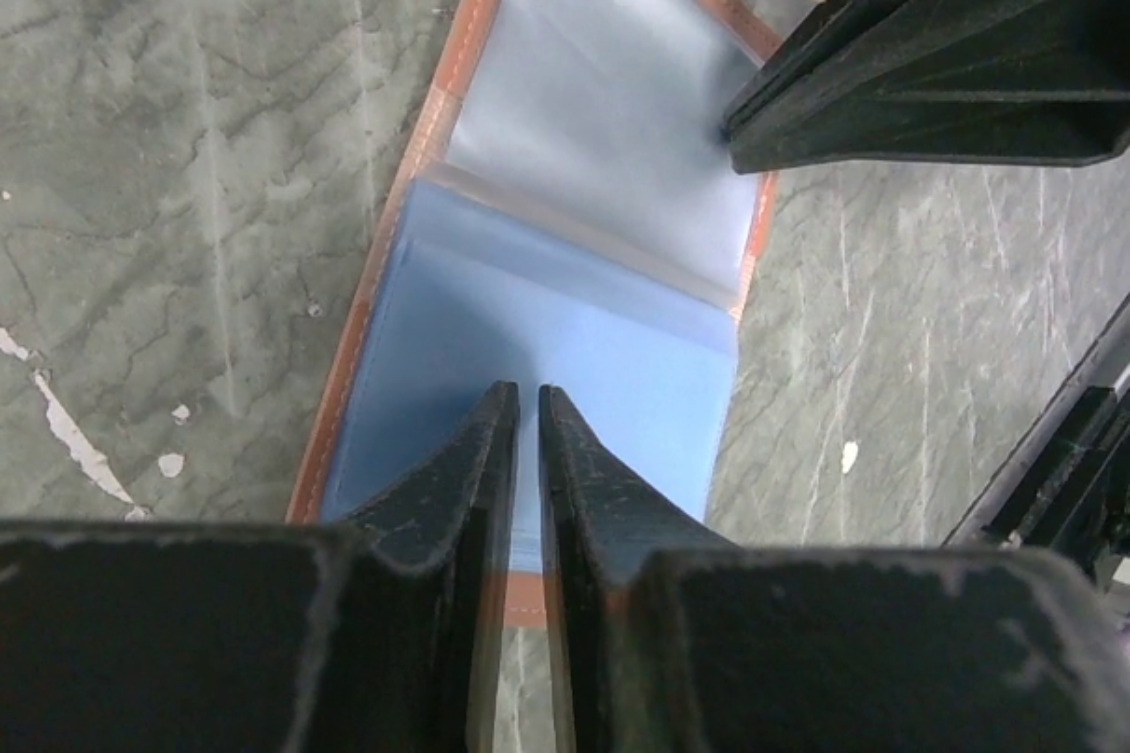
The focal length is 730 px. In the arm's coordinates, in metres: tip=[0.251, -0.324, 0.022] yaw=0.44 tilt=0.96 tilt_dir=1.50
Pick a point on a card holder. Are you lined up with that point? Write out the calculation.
Card holder: at (567, 241)
Where the gripper would land, going straight down: (526, 399)
Error right in the picture ~ 0.013 m
Error up in the picture ~ 0.033 m
Picture right, in the arm's axes = (cos(yaw), sin(yaw)) = (cos(0.44), sin(0.44)) = (0.905, 0.426)
Picture up, in the arm's axes = (-sin(yaw), cos(yaw)) = (-0.426, 0.905)
Move = error right * picture right + error up * picture up = 0.013 * (0.905, 0.426) + 0.033 * (-0.426, 0.905) = (-0.002, 0.035) m
Goal = tip + move = (0.251, -0.324) + (-0.002, 0.035) = (0.249, -0.289) m
Distance to move = sqrt((-0.002)**2 + 0.035**2) = 0.035 m
Lined up (within 0.02 m)? 0.035 >= 0.02, so no
